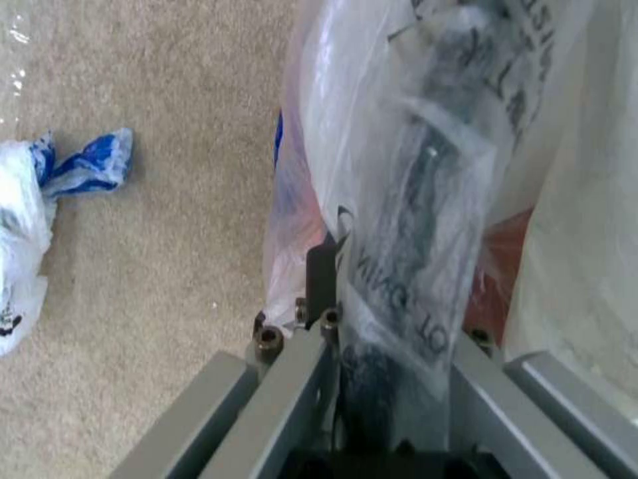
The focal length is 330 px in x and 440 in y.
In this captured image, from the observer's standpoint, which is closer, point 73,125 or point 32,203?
point 32,203

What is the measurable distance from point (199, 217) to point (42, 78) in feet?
0.545

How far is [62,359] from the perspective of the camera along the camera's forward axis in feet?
1.074

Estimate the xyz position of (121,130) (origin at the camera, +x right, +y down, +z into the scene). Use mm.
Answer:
(-179, -75, 295)

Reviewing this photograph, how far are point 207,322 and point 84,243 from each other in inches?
5.12

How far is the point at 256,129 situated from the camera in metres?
0.311

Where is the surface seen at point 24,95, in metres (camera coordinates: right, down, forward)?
(-0.268, -0.098, 0.294)

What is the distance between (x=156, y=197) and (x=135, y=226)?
0.100ft

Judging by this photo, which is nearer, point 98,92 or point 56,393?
point 98,92

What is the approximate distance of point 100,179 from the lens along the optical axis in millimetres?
287

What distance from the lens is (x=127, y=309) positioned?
324mm

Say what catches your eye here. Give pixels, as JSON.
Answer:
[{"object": "crinkled clear bag liner", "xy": [412, 219]}]

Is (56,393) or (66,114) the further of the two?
(56,393)

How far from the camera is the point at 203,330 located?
329 millimetres

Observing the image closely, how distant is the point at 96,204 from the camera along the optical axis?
1.015 feet

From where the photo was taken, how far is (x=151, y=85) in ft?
0.983

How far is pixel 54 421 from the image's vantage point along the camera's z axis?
335 mm

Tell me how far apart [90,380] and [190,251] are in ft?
0.484
